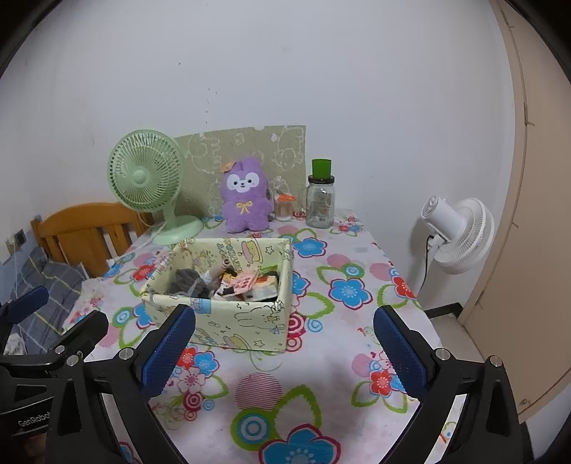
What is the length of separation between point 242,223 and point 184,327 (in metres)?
0.506

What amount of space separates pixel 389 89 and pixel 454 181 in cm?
45.8

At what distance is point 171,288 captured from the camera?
0.296m

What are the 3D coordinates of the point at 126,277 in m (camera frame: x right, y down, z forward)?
(-0.375, 0.079, 0.424)

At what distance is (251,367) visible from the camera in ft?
0.840

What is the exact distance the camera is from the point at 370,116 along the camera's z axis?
574mm

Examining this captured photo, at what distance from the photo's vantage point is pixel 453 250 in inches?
22.37

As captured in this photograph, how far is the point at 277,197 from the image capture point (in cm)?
63.6

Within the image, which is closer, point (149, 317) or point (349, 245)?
point (149, 317)

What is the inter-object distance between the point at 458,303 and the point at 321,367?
1.376 metres

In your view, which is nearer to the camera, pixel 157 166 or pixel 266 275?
pixel 266 275

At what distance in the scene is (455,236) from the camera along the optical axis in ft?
1.864

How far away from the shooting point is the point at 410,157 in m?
0.636

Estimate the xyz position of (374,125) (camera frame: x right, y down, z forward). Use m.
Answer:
(0.292, -0.383, 0.588)

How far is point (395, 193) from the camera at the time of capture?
2.309 feet

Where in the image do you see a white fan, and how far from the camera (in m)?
(457, 236), 0.563 m

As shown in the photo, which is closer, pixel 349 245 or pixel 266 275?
pixel 266 275

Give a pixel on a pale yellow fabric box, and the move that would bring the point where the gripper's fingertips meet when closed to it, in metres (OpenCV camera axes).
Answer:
(246,321), offset (-0.044, 0.052, 0.111)

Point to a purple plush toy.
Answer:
(244, 196)

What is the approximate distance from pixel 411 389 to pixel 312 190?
0.545 metres
